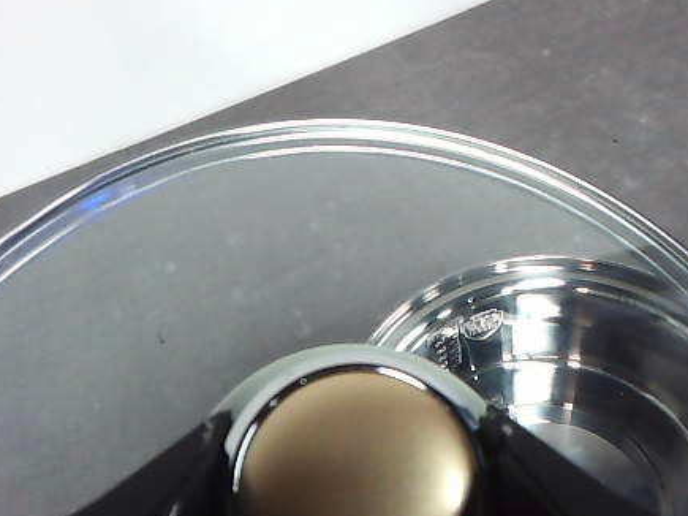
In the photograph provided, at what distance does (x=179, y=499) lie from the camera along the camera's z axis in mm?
96

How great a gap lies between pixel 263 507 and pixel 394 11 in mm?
826

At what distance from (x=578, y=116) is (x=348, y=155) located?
59.7 cm

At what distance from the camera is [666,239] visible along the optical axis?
0.175 metres

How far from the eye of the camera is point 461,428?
0.358 ft

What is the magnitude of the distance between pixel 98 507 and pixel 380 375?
44 mm

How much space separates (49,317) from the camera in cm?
66.9

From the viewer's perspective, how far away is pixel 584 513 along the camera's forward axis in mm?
89

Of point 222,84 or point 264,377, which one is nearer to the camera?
point 264,377

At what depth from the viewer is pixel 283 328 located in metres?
0.604

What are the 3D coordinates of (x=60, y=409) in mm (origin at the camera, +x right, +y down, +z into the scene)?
(-236, 126, 600)

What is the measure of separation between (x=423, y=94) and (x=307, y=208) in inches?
8.94

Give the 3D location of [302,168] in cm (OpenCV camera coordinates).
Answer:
(-4.0, -8.7, 70.3)

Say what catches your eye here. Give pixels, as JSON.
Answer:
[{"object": "glass lid", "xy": [138, 320]}]

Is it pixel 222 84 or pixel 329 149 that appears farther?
pixel 222 84

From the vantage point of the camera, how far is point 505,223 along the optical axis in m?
0.601

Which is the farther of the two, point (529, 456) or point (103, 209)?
point (103, 209)

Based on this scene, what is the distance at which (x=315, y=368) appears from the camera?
0.113 metres
